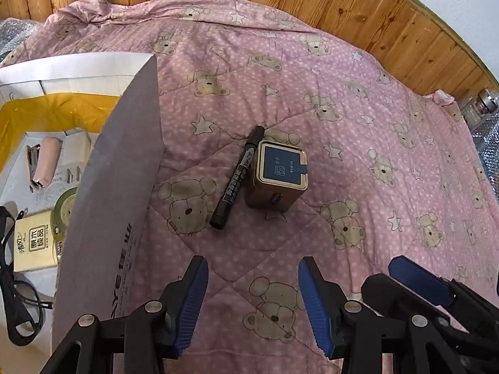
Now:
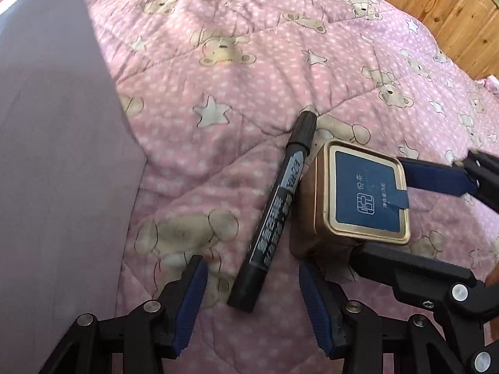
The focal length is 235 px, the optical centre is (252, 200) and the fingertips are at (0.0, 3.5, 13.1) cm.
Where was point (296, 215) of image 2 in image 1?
[248, 180]
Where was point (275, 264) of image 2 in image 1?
[236, 205]
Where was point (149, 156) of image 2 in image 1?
[166, 148]
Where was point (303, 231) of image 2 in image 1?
[250, 187]
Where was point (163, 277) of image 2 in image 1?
[174, 210]
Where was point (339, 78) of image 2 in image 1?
[285, 103]
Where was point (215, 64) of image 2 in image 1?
[204, 95]
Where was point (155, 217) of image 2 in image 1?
[170, 181]
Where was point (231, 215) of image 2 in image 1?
[212, 181]
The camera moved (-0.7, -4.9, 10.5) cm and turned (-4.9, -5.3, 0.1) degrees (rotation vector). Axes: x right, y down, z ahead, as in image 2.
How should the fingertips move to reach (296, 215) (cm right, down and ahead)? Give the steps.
Same point in image 1: (248, 180)
Lens distortion: small
Corrected for the turn = (248, 180) rotated by (4.9, 5.3, -0.1) degrees = (270, 159)
Disparity in y = 159 − 215 = -56 px
Pixels from centre = 159 − 200 = -41 px
Depth = (focal length × move down − pixels from centre × move ahead) ÷ disparity = (235 × (-4.9) − (-41) × 10.5) ÷ (-56) = (-1151.5 − (-430.5)) ÷ (-56) = -721 ÷ (-56) = 12.9 cm
Right of the camera = (x − centre x) × depth ÷ focal length = (296 − 252) × 12.9 ÷ 235 = 2.4 cm
Down from the camera = (y − centre y) × depth ÷ focal length = (215 − 200) × 12.9 ÷ 235 = 0.8 cm
From the fingertips = (right, down, depth) − fingertips = (2.4, 0.8, 12.9) − (0.0, 3.5, 13.1) = (2.4, -2.7, -0.2) cm
Would the fingertips close on that exact spot? no
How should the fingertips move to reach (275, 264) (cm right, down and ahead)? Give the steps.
Same point in image 1: (236, 205)
Lens distortion: small
Corrected for the turn = (236, 205) rotated by (4.9, 5.3, -0.1) degrees = (258, 185)
Disparity in y = 185 − 264 = -79 px
Pixels from centre = 185 − 200 = -15 px
Depth = (focal length × move down − pixels from centre × move ahead) ÷ disparity = (235 × (-4.9) − (-15) × 10.5) ÷ (-79) = (-1151.5 − (-157.5)) ÷ (-79) = -994 ÷ (-79) = 12.6 cm
Right of the camera = (x − centre x) × depth ÷ focal length = (275 − 252) × 12.6 ÷ 235 = 1.2 cm
Down from the camera = (y − centre y) × depth ÷ focal length = (264 − 200) × 12.6 ÷ 235 = 3.4 cm
From the fingertips = (right, down, depth) − fingertips = (1.2, 3.4, 12.6) − (0.0, 3.5, 13.1) = (1.2, -0.1, -0.5) cm
Would the fingertips close on that exact spot? yes
